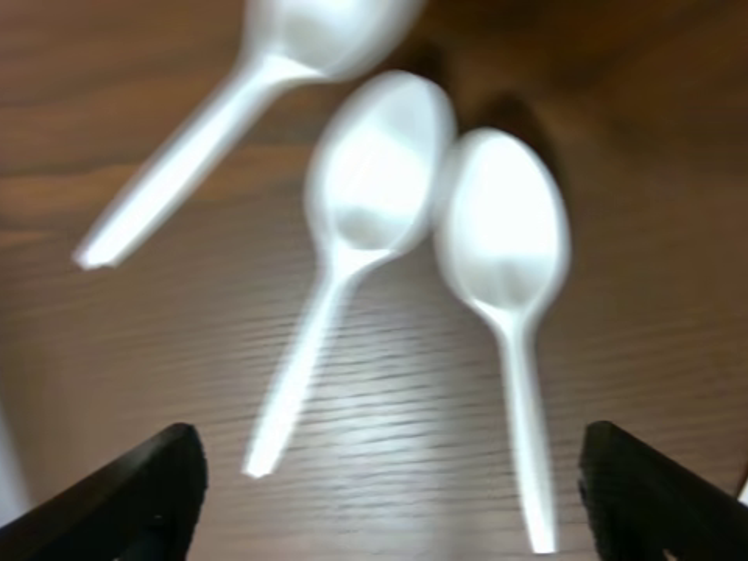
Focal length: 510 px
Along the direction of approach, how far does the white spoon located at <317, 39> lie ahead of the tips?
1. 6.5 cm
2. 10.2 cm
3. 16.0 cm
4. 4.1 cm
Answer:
2
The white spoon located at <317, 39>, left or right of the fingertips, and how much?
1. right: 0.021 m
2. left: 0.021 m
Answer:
2
